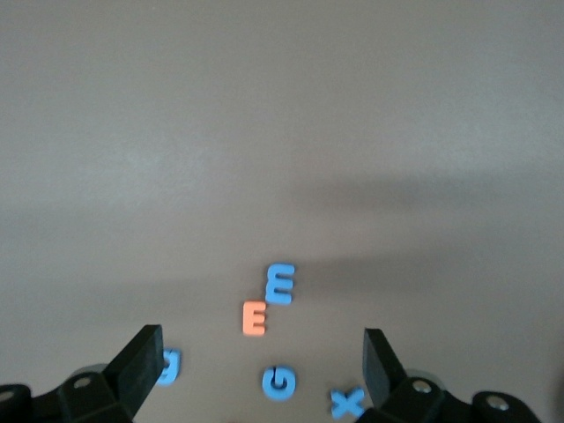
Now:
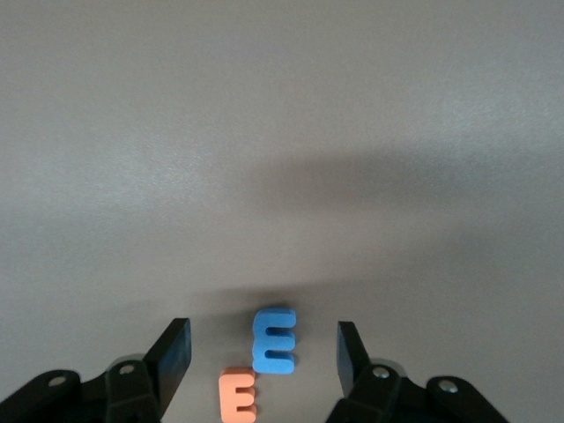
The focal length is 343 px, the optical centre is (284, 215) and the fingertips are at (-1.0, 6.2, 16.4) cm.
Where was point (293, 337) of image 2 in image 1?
[293, 281]
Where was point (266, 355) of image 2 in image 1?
[275, 292]
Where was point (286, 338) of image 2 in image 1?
[288, 281]
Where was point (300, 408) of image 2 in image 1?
[293, 328]
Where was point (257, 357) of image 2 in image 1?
[269, 293]
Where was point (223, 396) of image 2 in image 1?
[245, 314]
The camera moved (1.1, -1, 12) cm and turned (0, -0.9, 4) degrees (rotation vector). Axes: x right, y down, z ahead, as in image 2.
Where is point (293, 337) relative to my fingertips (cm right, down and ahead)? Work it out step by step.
In image 1: (293, 281)
Lens distortion: small
Corrected for the turn = (293, 281) rotated by (0, 0.9, -4) degrees = (303, 280)
Shift in y = 280 - 337 = -57 px
Pixels from centre = 280 - 215 = 65 px
Depth = (focal length · move down - pixels from centre · move ahead) / shift = (343 · (-1) - 65 · 12) / (-57) = (-343 - 780) / (-57) = -1123 / (-57) = 19.7 cm
Right of the camera = (x - centre x) · depth / focal length = (293 - 284) · 19.7 / 343 = 0.5 cm
Down from the camera = (y - centre y) · depth / focal length = (337 - 215) · 19.7 / 343 = 7.0 cm
Offset = (right, down, depth) - fingertips = (0.5, 7.0, 19.7) - (-1.0, 6.2, 16.4) = (1.5, 0.8, 3.3) cm
Between the fingers? no
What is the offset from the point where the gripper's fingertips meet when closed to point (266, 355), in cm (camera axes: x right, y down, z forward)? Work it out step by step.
In image 1: (275, 292)
Lens distortion: small
Corrected for the turn = (275, 292) rotated by (0, 0.9, -4) degrees = (286, 292)
Shift in y = 292 - 355 = -63 px
Pixels from centre = 292 - 215 = 77 px
Depth = (focal length · move down - pixels from centre · move ahead) / shift = (343 · (-1) - 77 · 12) / (-63) = (-343 - 924) / (-63) = -1267 / (-63) = 20.1 cm
Right of the camera = (x - centre x) · depth / focal length = (266 - 284) · 20.1 / 343 = -1.1 cm
Down from the camera = (y - centre y) · depth / focal length = (355 - 215) · 20.1 / 343 = 8.2 cm
Offset = (right, down, depth) - fingertips = (-1.1, 8.2, 20.1) - (-1.0, 6.2, 16.4) = (-0.1, 2.0, 3.7) cm
Between the fingers? no
